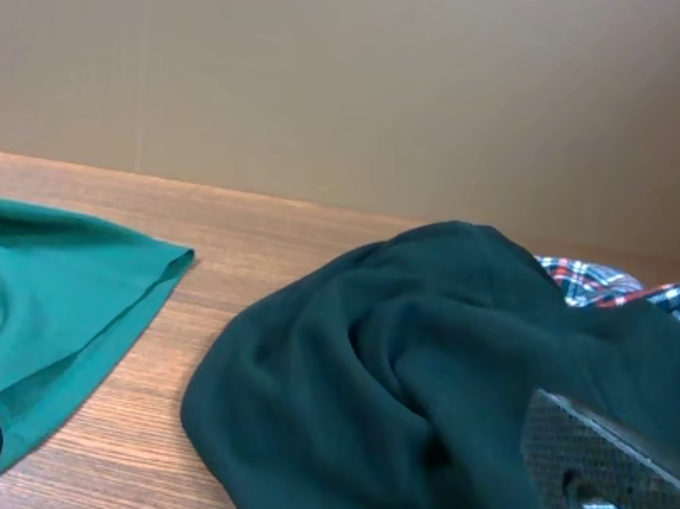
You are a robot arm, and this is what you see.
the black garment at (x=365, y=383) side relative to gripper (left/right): Right.
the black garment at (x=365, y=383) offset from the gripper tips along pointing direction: 13.8 cm.
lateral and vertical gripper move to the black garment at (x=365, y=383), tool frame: 4.4 cm right / 11.4 cm down.
